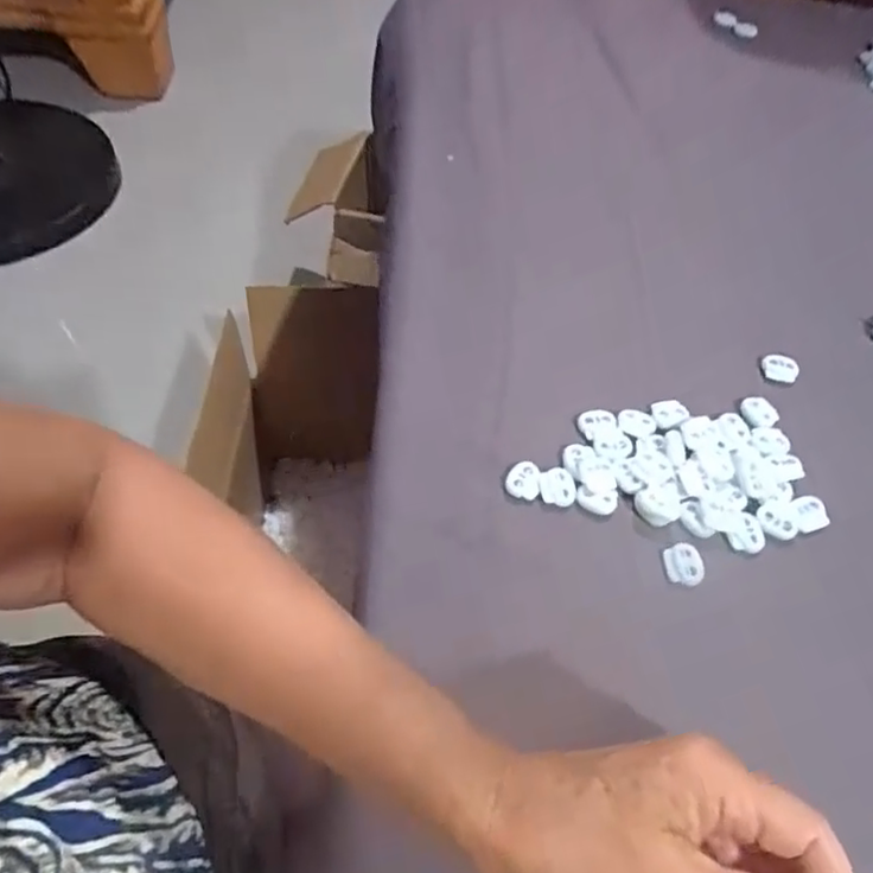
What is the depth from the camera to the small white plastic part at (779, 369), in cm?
46.8
